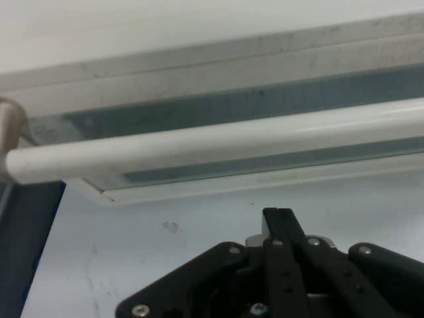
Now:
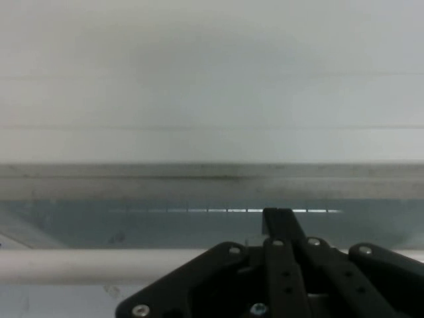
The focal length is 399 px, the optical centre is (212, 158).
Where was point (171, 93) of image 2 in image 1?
out of view
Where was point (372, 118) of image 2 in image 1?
out of view
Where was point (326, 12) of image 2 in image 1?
out of view
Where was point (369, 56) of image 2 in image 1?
out of view
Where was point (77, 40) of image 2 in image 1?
out of view
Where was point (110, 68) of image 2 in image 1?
out of view
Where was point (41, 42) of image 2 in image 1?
out of view
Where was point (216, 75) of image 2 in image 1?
out of view
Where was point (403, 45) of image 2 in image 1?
out of view
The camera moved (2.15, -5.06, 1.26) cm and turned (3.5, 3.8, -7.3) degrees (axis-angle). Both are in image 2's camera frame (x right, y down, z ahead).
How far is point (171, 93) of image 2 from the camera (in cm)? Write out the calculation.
Same point in image 1: out of view, so can't triangulate
Estimated depth ≈ 22.4 cm
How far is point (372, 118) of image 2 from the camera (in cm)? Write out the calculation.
Same point in image 1: out of view, so can't triangulate
Estimated depth ≈ 21.7 cm
